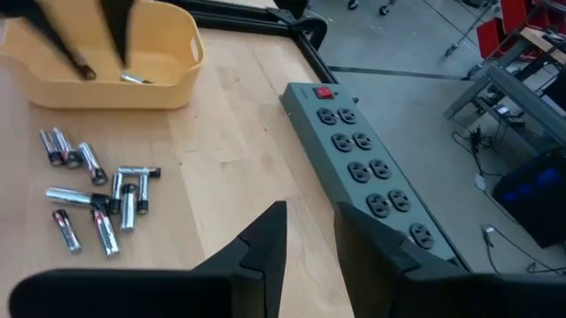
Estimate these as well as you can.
1. How far off is the spot at (x=417, y=241) from whoever took this picture?
33.7 centimetres
2. How much distance separates the camera from the spot at (x=368, y=250)?
7.3 centimetres
3. Next: the spot at (x=408, y=71) or the spot at (x=156, y=64), which is closer to the camera?
the spot at (x=156, y=64)
4. depth from camera for the spot at (x=509, y=59)
214.4 centimetres
5. Given 13 centimetres, is the spot at (x=384, y=286) nearer the camera than that?
yes
6. How far away from the viewer does the spot at (x=484, y=35) sit?
328.3 centimetres
